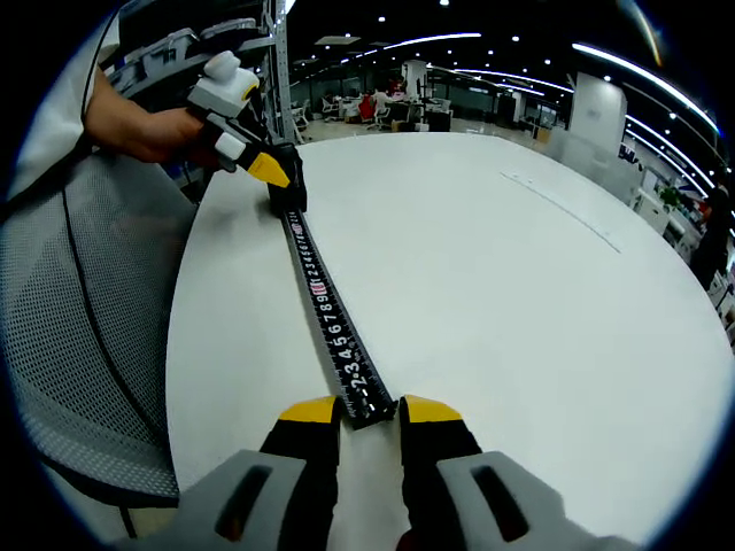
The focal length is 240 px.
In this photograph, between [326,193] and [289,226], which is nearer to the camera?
[289,226]

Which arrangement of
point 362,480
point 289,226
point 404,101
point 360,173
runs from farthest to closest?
1. point 404,101
2. point 360,173
3. point 289,226
4. point 362,480

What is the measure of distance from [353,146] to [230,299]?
0.522m

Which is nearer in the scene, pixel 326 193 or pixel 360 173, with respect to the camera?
pixel 326 193

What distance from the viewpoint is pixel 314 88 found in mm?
4420

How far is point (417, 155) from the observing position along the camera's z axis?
47.9 cm

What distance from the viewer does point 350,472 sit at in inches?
3.87

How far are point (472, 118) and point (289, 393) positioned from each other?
22.345 ft

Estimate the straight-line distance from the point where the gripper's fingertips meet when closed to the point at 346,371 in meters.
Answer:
0.023

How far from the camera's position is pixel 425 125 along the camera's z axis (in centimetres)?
370.7

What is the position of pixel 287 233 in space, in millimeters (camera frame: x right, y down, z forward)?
(-93, -56, 254)

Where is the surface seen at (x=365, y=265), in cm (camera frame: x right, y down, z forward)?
(-0.5, -1.6, 21.1)

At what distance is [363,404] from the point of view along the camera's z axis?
112 mm

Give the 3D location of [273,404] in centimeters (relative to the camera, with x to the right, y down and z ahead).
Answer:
(-5.9, 7.2, 12.5)

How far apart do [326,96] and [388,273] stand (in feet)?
21.334

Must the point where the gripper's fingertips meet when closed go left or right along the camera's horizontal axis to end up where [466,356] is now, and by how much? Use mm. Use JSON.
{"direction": "right", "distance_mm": 59}

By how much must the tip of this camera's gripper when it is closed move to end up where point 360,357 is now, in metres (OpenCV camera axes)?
(-0.011, -0.019, 0.011)

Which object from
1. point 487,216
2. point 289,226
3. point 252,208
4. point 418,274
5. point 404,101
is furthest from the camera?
point 404,101

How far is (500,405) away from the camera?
120 mm

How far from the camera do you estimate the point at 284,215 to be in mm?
270

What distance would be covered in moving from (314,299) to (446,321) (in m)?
0.096

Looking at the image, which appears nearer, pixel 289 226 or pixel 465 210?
pixel 289 226

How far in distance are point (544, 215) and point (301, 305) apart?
0.367m

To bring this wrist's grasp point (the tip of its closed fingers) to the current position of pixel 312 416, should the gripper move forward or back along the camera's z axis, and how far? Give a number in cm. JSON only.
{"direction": "back", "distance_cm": 4.1}

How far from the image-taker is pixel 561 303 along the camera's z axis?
0.174m

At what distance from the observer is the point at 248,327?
0.165 m

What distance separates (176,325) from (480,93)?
6966 millimetres
